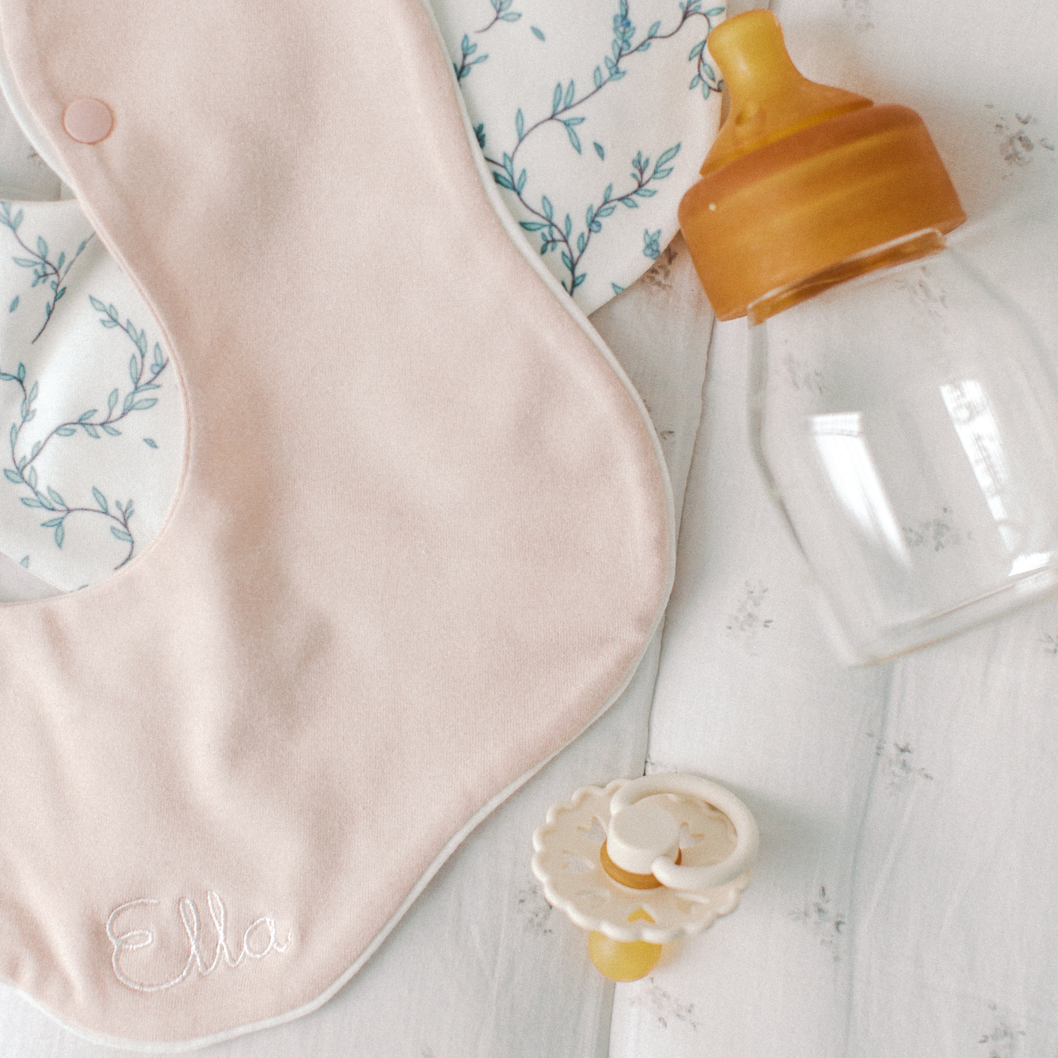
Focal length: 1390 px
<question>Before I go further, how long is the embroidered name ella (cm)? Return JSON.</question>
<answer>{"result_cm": 3.7}</answer>
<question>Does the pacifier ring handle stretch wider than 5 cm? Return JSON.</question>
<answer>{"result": false}</answer>
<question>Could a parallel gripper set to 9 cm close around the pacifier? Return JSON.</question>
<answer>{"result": true}</answer>
